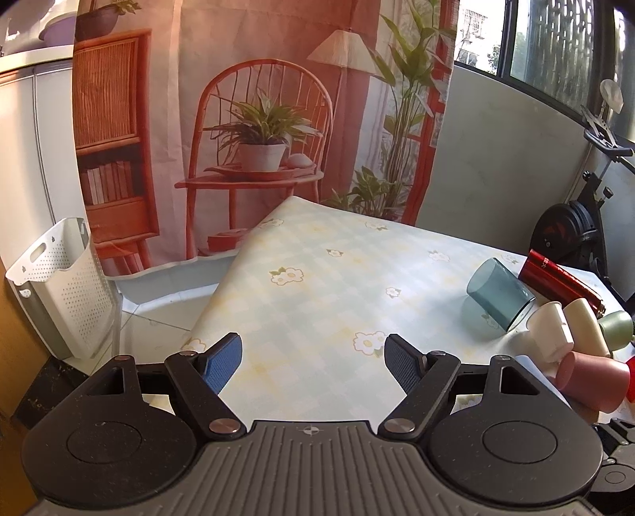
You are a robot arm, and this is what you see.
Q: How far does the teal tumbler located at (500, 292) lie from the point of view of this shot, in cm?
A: 33.4
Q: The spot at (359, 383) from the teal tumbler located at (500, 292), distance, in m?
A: 0.229
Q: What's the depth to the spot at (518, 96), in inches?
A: 39.6
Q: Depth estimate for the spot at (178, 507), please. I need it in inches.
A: 1.4
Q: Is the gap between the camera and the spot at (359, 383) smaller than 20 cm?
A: no
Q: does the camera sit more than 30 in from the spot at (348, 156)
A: yes
